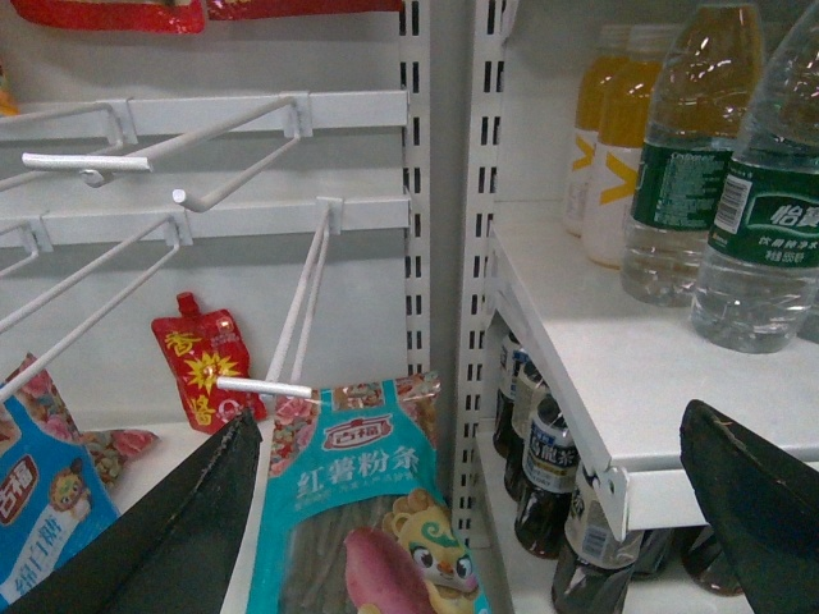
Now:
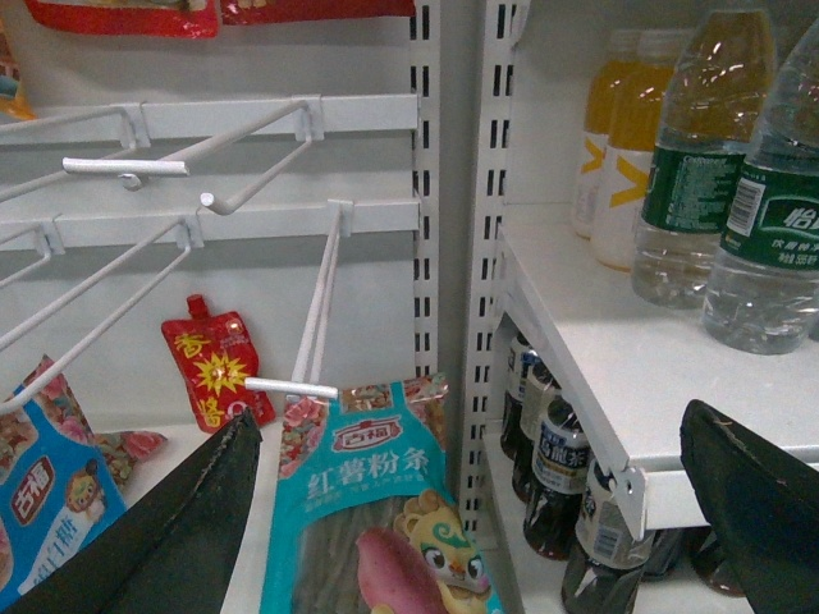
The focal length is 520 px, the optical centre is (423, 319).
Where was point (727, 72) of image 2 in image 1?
[715, 67]
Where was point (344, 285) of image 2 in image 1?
[335, 283]
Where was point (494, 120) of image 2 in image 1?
[485, 117]
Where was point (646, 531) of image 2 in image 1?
[629, 531]
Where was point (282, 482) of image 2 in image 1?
[272, 481]
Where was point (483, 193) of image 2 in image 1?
[474, 190]
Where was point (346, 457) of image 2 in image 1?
[336, 455]
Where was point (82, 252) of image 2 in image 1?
[70, 250]
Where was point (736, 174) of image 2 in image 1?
[724, 171]
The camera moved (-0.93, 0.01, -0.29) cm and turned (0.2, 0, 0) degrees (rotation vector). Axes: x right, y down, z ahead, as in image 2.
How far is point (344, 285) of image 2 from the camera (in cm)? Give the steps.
In image 1: (335, 283)
Lens distortion: small
Without the rotation = (335, 283) rotated by (-0.2, 0, 0) degrees = (335, 285)
Parallax in x = 335 - 344 = -9 px, too small to triangulate
Depth by eye ≈ 57.7 cm
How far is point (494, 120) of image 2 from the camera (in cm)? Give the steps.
In image 1: (485, 117)
Lens distortion: small
Without the rotation = (485, 117) rotated by (-0.2, 0, 0) degrees = (485, 119)
Parallax in x = 485 - 494 = -9 px, too small to triangulate
Depth by eye ≈ 50.7 cm
